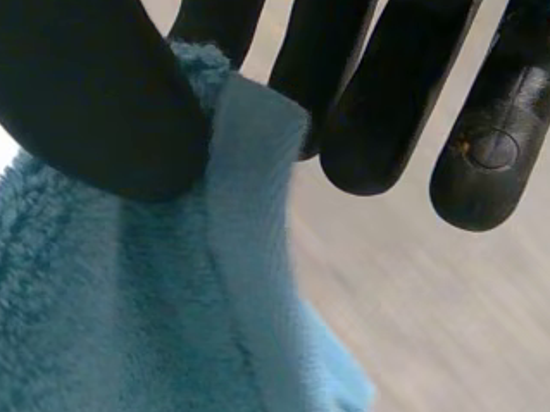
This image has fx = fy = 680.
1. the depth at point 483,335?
55.9 centimetres
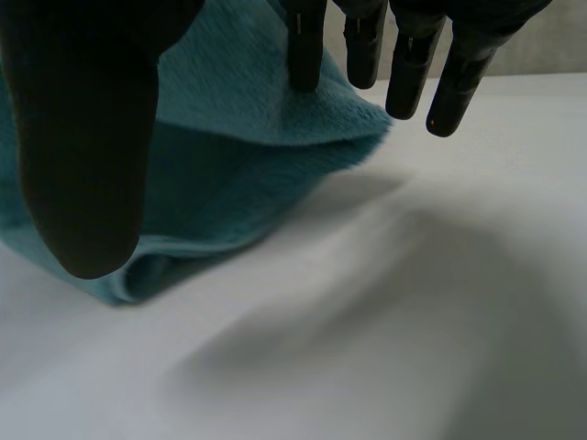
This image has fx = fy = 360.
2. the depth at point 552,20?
48.9 centimetres
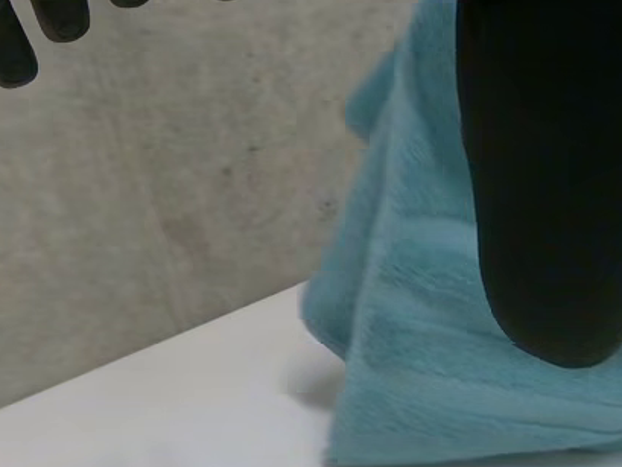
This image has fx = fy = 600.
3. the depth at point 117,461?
42.4 centimetres
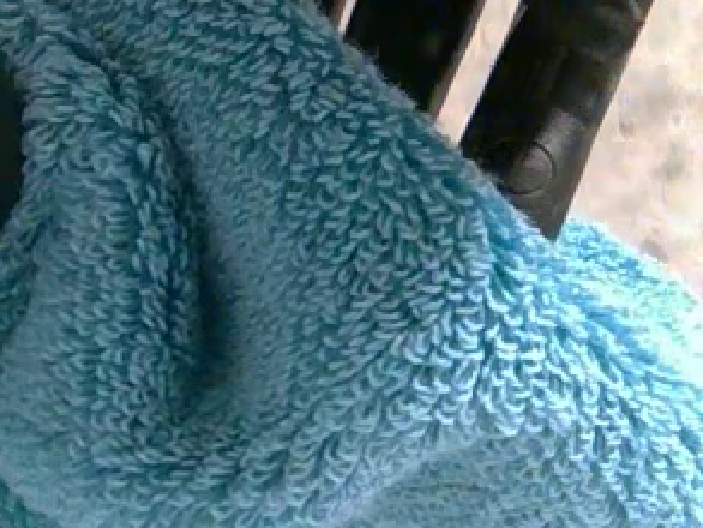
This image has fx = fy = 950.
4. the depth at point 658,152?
52.3 centimetres
